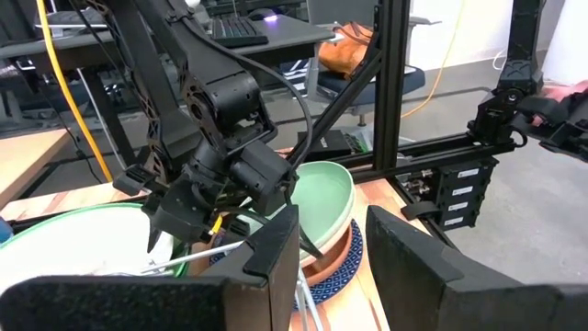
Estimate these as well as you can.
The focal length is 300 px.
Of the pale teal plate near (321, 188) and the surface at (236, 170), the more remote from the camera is the pale teal plate near (321, 188).
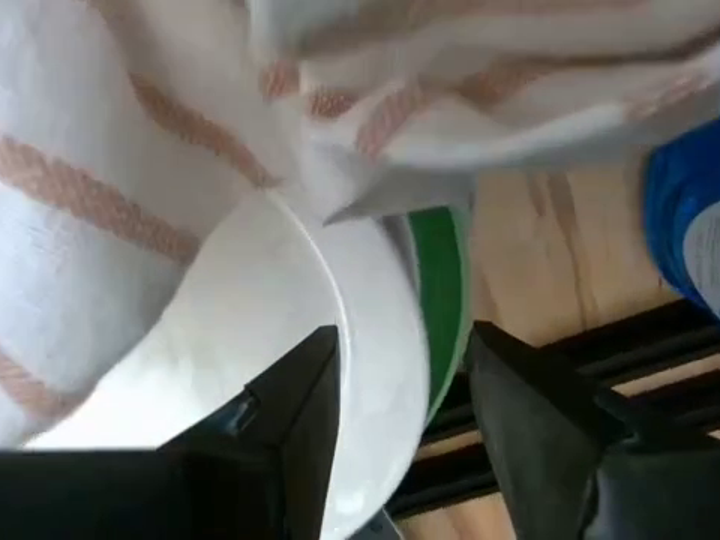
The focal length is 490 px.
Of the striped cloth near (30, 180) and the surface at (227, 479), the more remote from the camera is the striped cloth near (30, 180).
